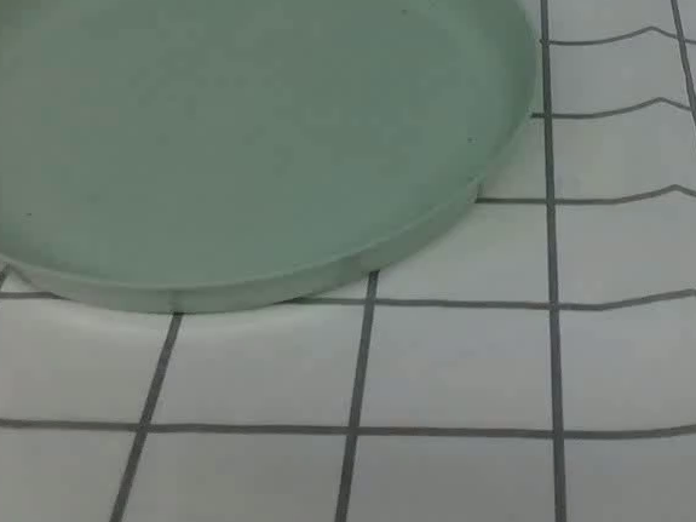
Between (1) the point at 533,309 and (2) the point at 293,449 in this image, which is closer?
(2) the point at 293,449

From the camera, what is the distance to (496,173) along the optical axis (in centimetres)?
31.7

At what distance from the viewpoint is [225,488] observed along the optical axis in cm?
25.2

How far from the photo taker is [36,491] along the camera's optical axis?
25.7 centimetres

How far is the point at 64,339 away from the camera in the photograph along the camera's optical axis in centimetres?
28.7

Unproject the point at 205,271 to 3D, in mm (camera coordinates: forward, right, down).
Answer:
(295, -37, 3)

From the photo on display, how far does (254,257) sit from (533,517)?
0.104 meters

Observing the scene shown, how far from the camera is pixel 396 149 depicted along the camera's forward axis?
1.065ft

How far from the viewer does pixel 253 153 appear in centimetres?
32.8

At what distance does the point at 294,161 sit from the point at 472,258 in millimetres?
63

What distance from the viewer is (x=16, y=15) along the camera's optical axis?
1.231ft

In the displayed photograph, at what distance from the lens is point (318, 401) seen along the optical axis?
267 mm

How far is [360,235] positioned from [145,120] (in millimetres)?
83

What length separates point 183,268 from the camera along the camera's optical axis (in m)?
0.297

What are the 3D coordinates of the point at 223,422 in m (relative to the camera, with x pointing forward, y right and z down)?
(0.265, -0.028, 0.037)

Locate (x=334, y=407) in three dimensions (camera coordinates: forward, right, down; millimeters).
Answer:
(265, -3, 35)

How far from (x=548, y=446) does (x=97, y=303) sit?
120 mm

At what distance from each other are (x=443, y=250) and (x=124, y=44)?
0.138 meters

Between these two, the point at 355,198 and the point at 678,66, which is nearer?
the point at 355,198

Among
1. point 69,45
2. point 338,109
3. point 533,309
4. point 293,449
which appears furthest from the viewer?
point 69,45

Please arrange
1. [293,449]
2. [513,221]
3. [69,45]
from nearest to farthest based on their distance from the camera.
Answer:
[293,449] < [513,221] < [69,45]

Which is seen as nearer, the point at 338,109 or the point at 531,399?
the point at 531,399
